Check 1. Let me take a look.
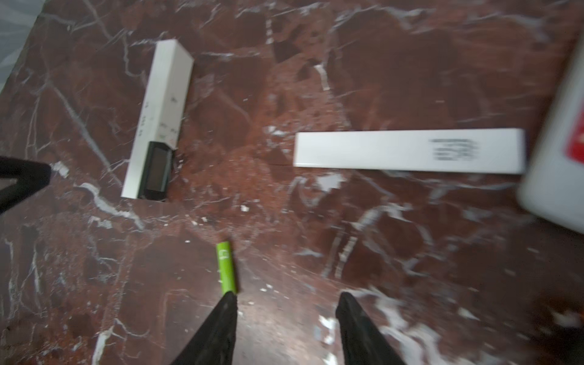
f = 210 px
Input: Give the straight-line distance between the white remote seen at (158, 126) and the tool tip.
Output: About 190 mm.
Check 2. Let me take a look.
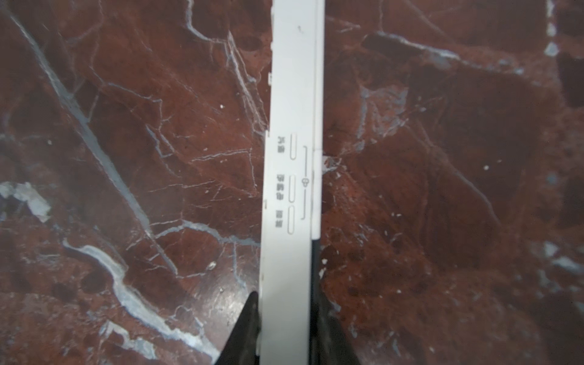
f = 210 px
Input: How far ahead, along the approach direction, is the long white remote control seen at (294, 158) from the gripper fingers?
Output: About 16 mm.
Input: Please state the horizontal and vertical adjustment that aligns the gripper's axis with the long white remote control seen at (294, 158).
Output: Right 5 mm / up 59 mm.
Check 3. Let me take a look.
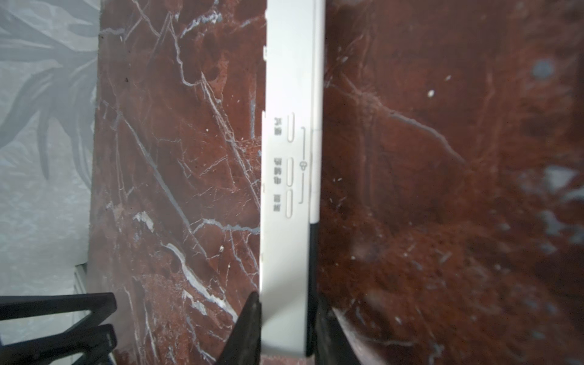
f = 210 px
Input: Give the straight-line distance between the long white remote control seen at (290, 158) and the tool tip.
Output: About 62 mm.
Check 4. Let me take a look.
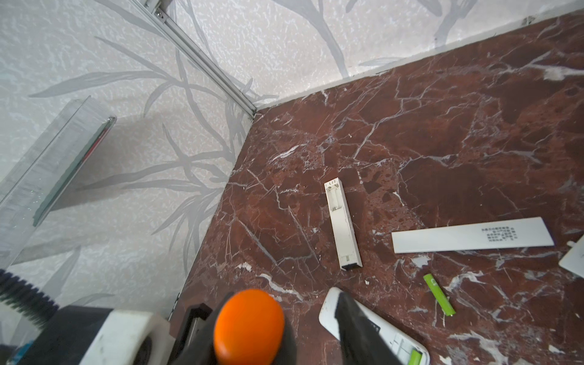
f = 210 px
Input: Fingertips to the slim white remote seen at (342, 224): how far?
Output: About 269 mm.
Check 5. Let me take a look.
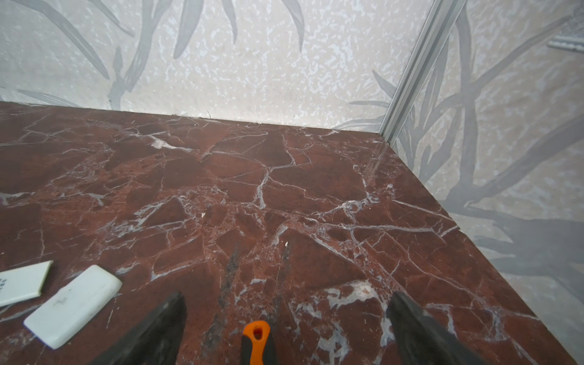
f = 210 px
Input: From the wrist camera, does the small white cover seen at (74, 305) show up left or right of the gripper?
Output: Left.
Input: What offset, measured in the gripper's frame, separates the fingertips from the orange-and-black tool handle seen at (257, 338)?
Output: Left 18 mm / down 71 mm / forward 23 mm.
